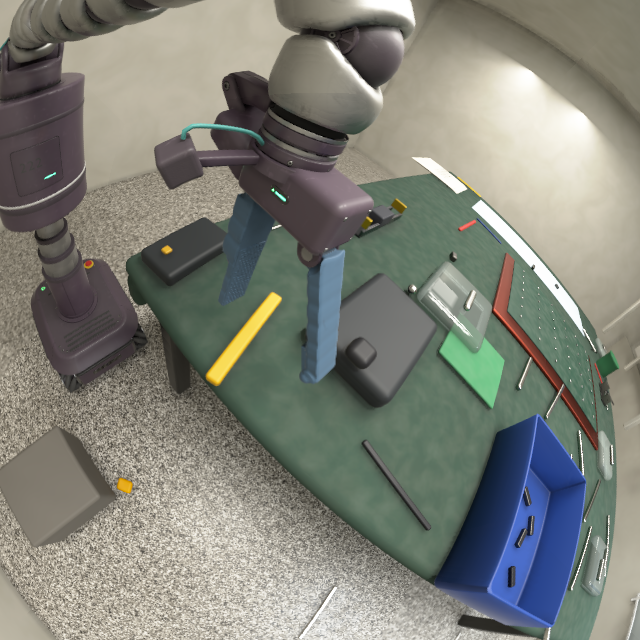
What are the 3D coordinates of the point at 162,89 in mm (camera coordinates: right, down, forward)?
(-1030, -1507, 1264)

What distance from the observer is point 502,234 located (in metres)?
1.634

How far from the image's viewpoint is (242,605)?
66.3 cm

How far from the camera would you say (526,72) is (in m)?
1.761

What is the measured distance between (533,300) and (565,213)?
2.452 m

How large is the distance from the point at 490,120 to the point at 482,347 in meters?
3.261

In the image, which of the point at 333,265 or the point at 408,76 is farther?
the point at 408,76

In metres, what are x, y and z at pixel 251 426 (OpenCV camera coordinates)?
(-0.107, 0.167, 0.423)

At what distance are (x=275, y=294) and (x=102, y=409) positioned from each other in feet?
3.060

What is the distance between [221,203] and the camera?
71.91 inches

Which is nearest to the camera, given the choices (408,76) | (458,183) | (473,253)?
(473,253)

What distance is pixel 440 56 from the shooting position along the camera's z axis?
223.9cm

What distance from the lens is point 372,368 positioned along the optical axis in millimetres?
490

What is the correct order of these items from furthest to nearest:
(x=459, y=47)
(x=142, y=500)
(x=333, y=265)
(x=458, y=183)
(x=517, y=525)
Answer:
(x=459, y=47) → (x=458, y=183) → (x=142, y=500) → (x=517, y=525) → (x=333, y=265)

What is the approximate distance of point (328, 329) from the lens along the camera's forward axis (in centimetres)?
25.6

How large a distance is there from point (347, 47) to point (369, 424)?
1.697ft

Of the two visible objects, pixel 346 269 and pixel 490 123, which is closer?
pixel 346 269

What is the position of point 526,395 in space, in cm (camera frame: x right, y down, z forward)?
(66.5, 24.3, 74.5)

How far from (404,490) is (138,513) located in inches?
37.15

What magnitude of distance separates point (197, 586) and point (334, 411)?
3.076 ft

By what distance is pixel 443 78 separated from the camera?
7.876 feet

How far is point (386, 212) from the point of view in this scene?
88.0 cm

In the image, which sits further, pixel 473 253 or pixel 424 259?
pixel 473 253
